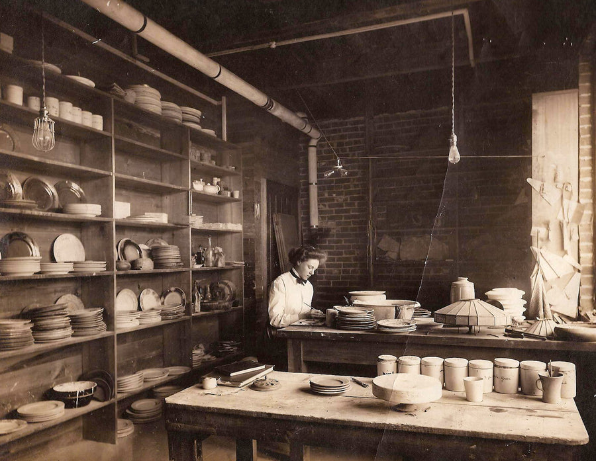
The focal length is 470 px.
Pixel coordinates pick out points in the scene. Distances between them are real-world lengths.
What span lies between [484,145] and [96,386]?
4.98 meters

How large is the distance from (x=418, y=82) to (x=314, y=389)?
4334 millimetres

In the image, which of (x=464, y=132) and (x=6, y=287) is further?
(x=464, y=132)

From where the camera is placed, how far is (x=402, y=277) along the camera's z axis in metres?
6.22

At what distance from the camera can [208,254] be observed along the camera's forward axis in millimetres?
5160

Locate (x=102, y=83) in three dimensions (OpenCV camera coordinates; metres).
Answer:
(-1.73, -1.30, 4.19)

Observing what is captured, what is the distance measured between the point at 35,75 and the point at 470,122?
4.77m

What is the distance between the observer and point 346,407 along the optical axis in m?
2.21

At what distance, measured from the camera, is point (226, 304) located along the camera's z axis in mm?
5262

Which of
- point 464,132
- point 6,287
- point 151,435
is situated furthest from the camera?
point 464,132

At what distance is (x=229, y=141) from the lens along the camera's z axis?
596 centimetres

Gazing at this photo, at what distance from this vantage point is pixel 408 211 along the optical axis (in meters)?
6.24

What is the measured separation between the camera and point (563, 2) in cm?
402

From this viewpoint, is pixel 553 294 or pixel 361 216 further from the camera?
pixel 361 216

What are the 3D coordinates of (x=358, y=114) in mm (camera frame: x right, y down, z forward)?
(846, -1627, 6605)

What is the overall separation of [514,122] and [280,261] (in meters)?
3.36

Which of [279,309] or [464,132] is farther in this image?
[464,132]

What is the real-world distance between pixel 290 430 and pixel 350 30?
343 centimetres

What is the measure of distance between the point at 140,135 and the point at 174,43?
4.04 ft

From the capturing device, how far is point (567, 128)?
417cm

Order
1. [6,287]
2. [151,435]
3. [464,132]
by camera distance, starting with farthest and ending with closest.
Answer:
[464,132] > [151,435] > [6,287]

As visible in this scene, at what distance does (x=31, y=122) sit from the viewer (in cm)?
342

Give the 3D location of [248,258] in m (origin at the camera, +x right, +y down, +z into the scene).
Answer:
(-0.62, 0.34, 5.83)
